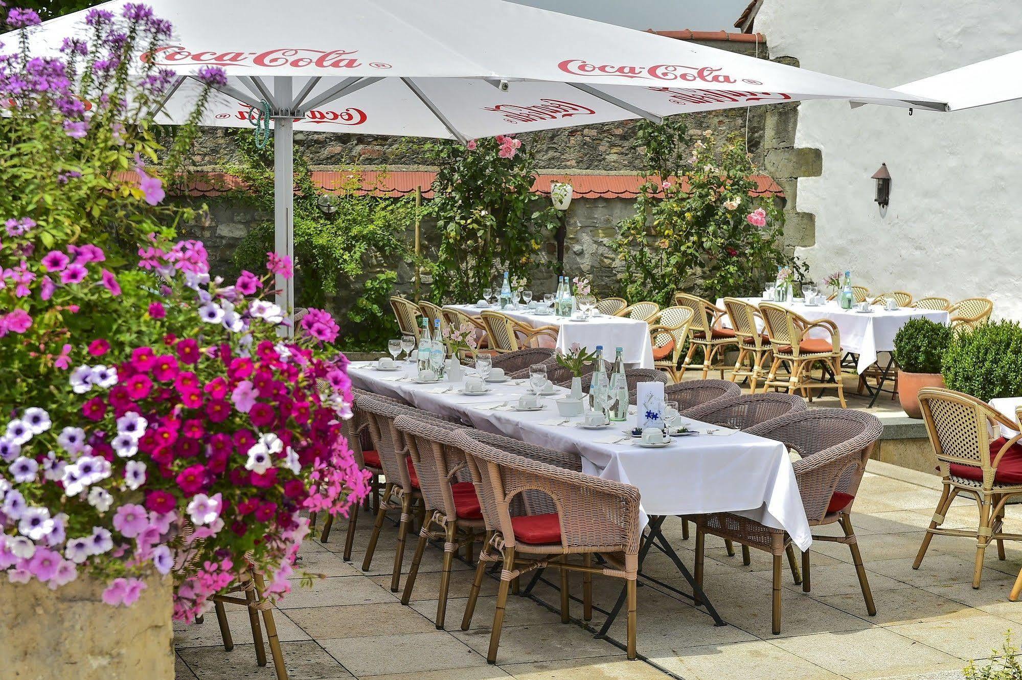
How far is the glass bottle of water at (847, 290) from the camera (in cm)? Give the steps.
Opposite edges: (846, 270), (846, 309)
Actual size ~ 31.9 cm
Size in the image = 309 - 270 = 39 px
Focal length ~ 1150 px
Distance from the camera = focal length * actual size / size in the image = 1150 * 31.9 / 39 = 940.6 cm
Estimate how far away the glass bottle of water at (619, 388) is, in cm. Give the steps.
Opposite edges: (617, 347), (620, 421)
Actual size ~ 30.0 cm
Size in the image = sqrt((620 - 617)**2 + (421 - 347)**2) = 74 px
Distance from the camera = focal length * actual size / size in the image = 1150 * 30.0 / 74 = 466.2 cm
